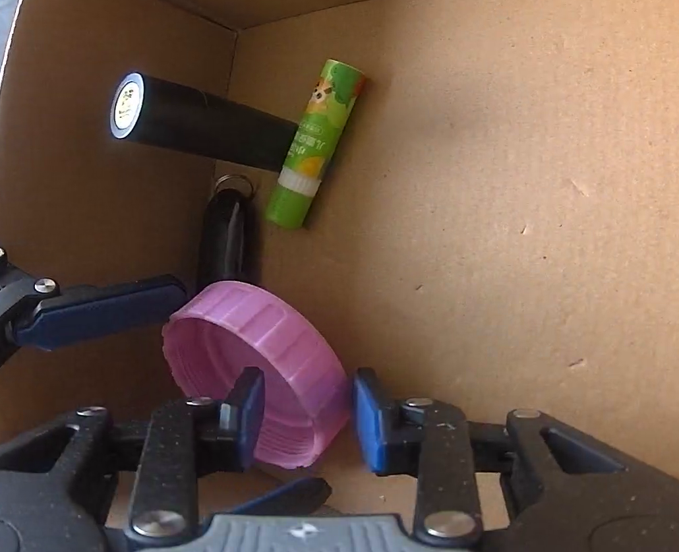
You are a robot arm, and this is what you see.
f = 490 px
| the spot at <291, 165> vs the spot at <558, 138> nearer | The spot at <558, 138> |
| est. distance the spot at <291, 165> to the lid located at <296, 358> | 8.2 centimetres |
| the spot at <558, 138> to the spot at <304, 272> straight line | 11.8 centimetres |
